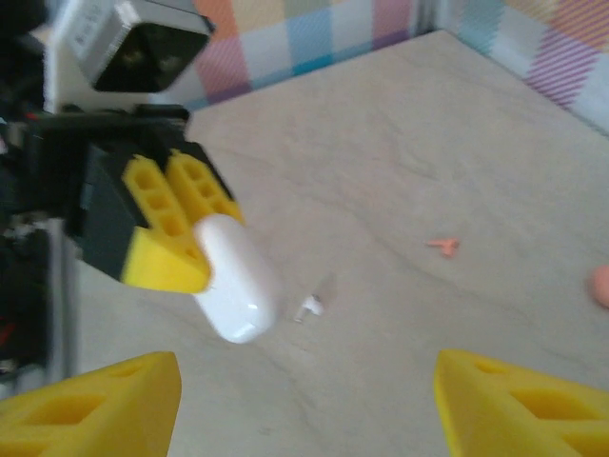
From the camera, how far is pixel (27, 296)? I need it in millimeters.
It's 427 millimeters away.
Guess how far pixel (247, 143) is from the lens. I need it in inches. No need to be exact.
23 inches.
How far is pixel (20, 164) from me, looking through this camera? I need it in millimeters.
Depth: 161 millimeters.
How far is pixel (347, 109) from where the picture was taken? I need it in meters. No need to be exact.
Estimated at 0.59 meters.
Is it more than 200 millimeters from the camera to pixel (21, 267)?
Yes.
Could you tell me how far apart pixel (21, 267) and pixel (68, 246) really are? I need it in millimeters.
Around 56 millimeters.
